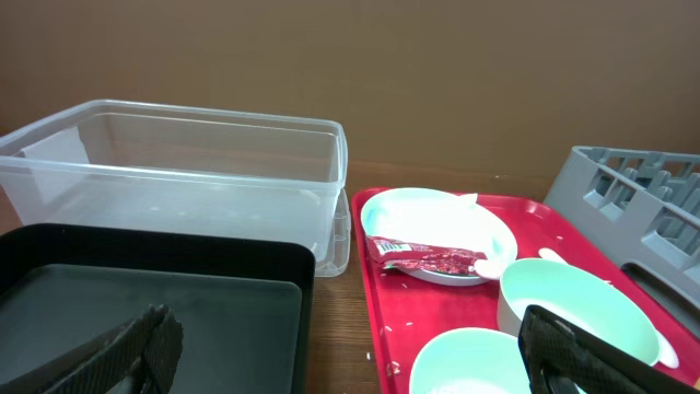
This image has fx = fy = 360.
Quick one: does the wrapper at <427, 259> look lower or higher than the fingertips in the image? Higher.
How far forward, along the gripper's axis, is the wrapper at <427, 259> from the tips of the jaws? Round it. 22cm.
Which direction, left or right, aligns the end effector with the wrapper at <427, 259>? Right.
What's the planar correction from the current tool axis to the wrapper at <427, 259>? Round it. Right 8cm, then down 14cm.
